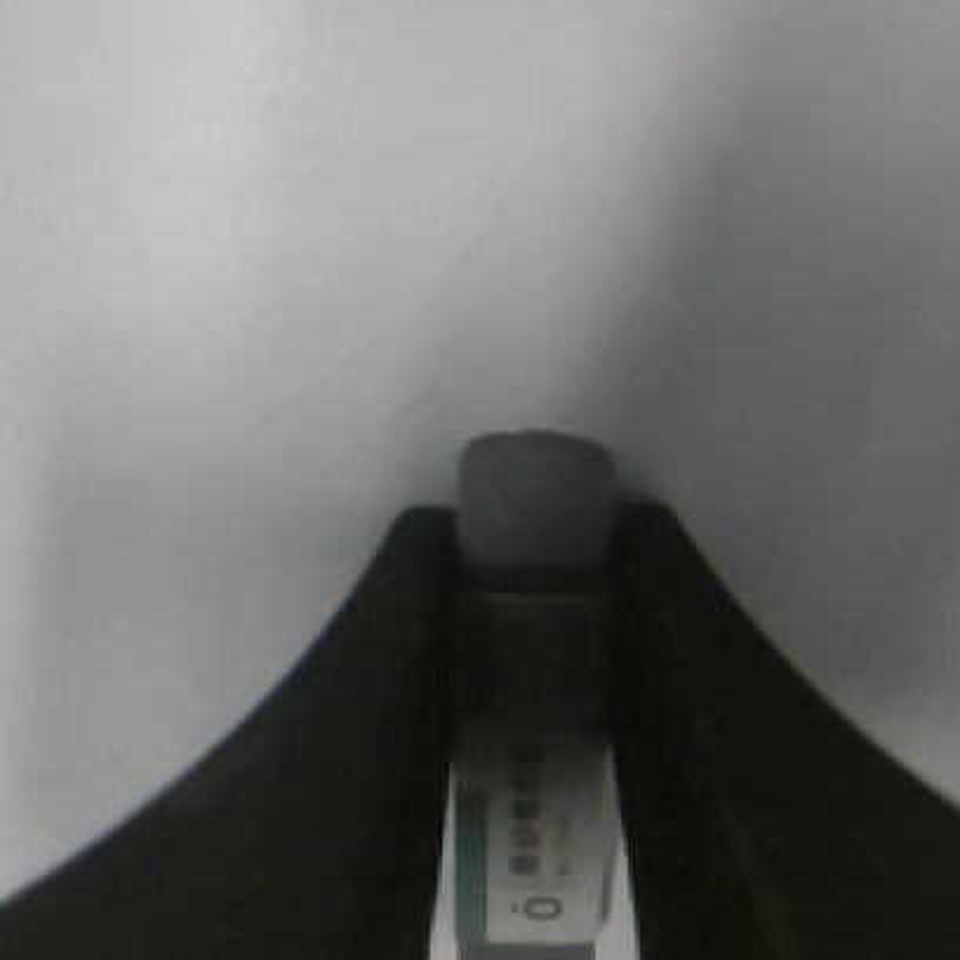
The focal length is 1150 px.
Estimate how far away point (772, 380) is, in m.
0.108
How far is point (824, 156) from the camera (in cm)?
9.9
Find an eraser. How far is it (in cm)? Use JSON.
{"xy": [535, 488], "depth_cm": 10.9}
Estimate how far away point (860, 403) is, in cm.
11.0
